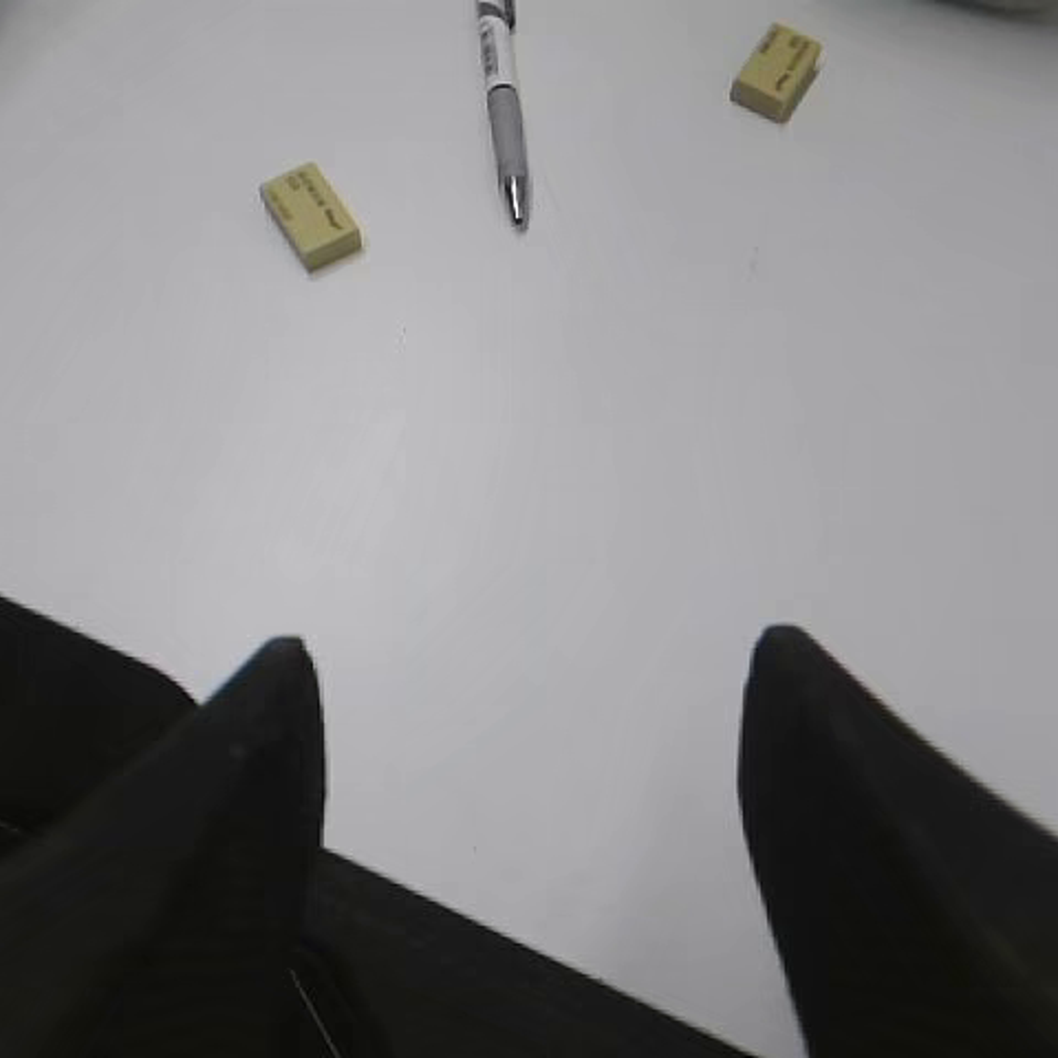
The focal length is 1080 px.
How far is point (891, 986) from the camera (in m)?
0.08
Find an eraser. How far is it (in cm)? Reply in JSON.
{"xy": [314, 219], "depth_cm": 36.1}
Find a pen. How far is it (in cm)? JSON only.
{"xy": [505, 76], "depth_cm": 39.0}
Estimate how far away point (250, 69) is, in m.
0.40
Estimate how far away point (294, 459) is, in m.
0.34
